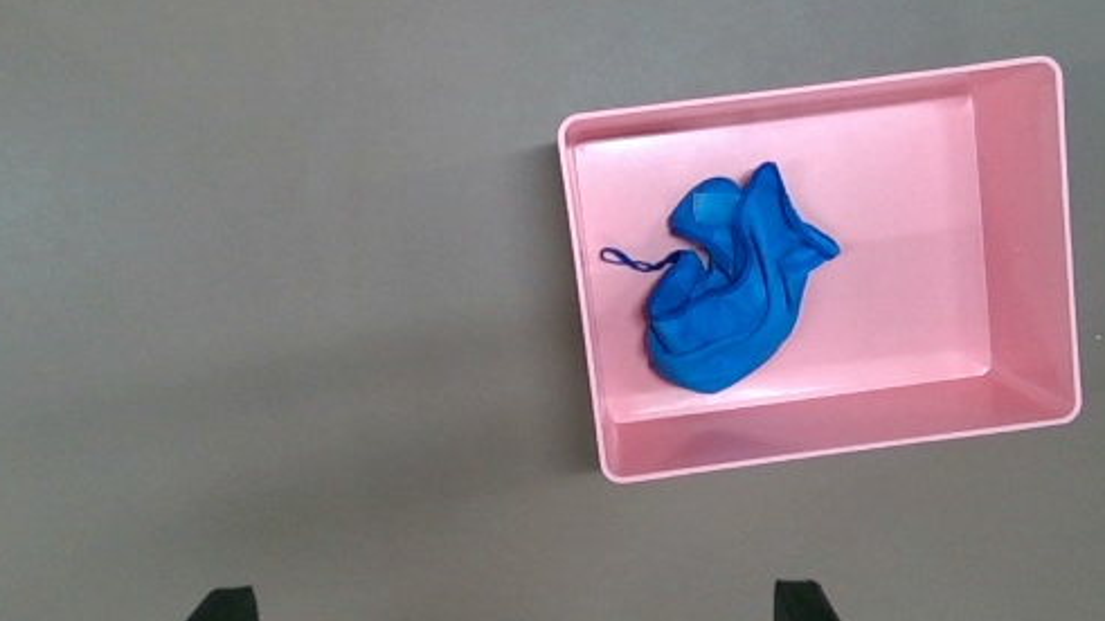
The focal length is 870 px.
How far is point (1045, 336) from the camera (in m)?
0.604
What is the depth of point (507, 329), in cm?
66.6
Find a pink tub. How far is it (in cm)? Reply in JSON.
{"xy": [1020, 246], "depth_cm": 61.7}
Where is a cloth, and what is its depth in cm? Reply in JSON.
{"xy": [732, 286], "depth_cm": 63.2}
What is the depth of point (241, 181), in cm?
64.8
